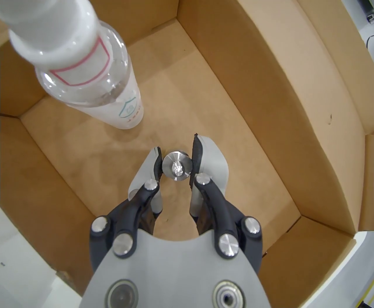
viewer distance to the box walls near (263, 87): 124 mm
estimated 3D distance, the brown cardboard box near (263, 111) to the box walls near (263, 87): 25 mm
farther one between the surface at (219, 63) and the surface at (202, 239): the surface at (219, 63)
